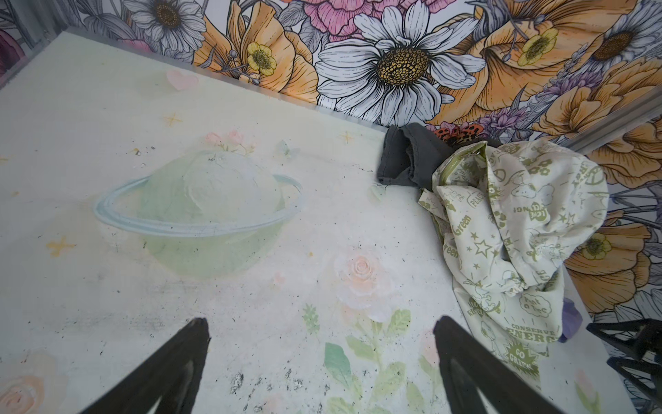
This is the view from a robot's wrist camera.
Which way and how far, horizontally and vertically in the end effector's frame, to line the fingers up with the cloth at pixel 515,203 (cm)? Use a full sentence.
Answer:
Move the gripper 31.5 cm to the right and 8.5 cm down.
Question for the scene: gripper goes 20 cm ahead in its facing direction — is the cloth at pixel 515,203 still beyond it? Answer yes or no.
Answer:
Yes
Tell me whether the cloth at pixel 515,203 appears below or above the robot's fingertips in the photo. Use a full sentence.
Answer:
The cloth at pixel 515,203 appears above the robot's fingertips in the photo.
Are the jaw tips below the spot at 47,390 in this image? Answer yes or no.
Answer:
No.
